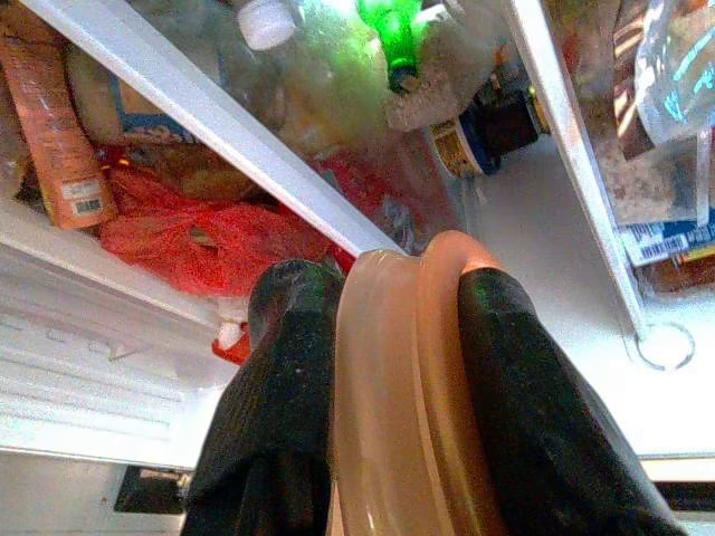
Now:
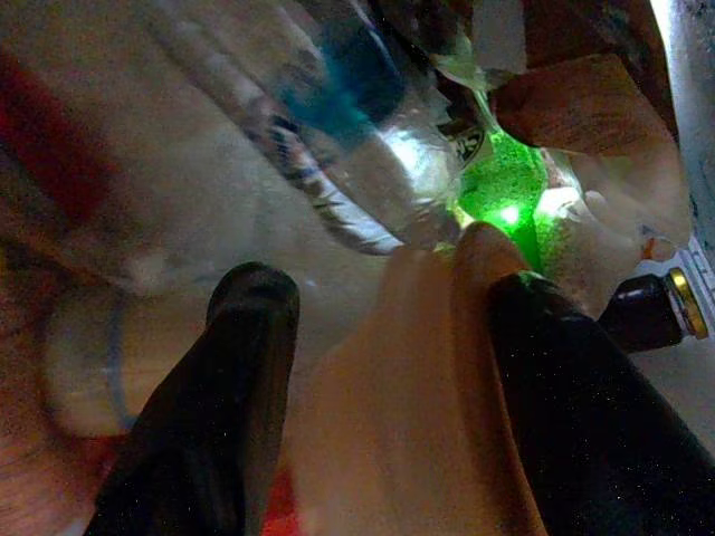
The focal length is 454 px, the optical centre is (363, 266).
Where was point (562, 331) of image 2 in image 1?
on the gripper
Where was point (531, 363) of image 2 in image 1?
on the gripper
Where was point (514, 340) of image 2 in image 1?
on the gripper
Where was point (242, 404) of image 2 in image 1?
on the gripper
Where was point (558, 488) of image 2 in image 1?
on the gripper
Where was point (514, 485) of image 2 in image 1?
on the gripper
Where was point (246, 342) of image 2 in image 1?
on the gripper
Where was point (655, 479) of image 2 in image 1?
on the gripper
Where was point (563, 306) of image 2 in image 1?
on the gripper
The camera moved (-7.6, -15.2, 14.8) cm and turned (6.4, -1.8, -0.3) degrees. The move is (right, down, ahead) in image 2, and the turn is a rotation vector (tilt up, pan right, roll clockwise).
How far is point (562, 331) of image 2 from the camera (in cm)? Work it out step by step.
In image 1: it moves with the camera, so can't triangulate
Estimated depth ≈ 7.0 cm
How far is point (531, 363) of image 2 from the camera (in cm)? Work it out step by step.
In image 1: it moves with the camera, so can't triangulate
Estimated depth ≈ 7.4 cm
